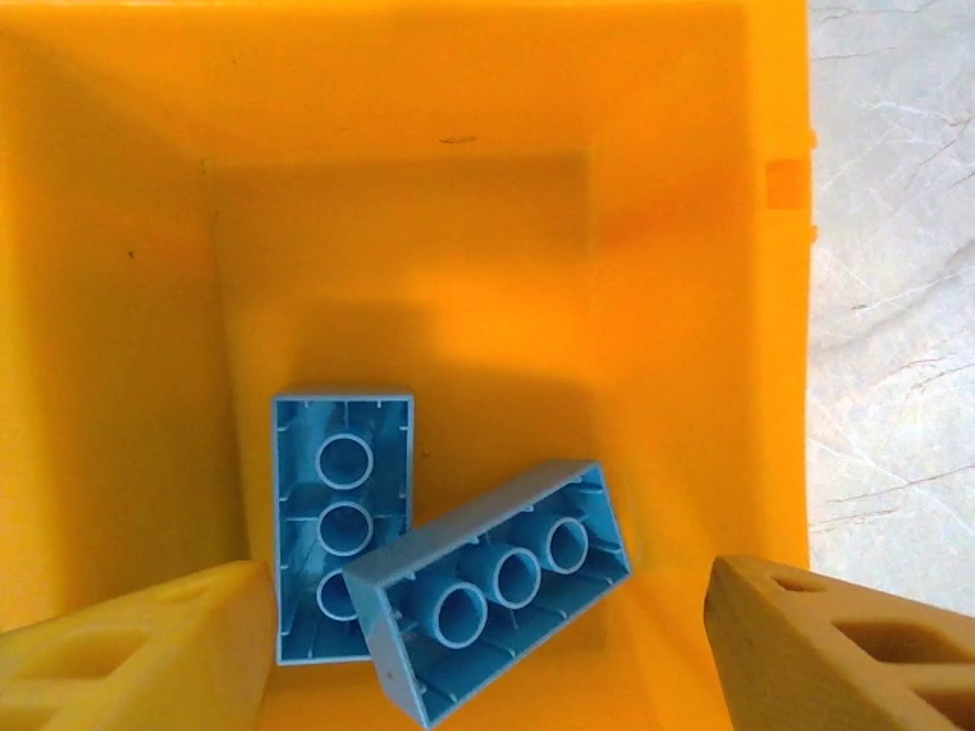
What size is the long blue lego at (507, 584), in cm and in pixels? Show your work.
True size ~ 5.9 cm
Edge pixels: (371, 654), (617, 528)
Size in the image = sqrt((617 - 371)**2 + (654 - 528)**2) = 276 px
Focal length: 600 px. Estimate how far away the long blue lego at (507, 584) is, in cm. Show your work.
Depth = focal length * true size / size in the image = 600 * 5.9 / 276 = 12.8 cm
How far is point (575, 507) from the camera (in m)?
0.140
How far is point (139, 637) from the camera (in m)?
0.070
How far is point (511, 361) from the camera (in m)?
0.161
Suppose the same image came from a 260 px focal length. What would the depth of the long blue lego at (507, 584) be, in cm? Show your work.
Depth = focal length * true size / size in the image = 260 * 5.9 / 276 = 5.6 cm
